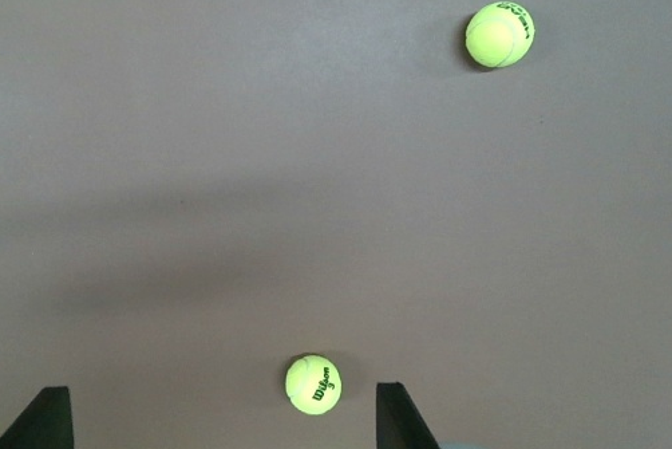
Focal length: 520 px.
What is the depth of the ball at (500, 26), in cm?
52.8
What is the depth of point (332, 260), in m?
0.637
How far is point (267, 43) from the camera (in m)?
0.591
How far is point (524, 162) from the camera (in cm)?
60.4
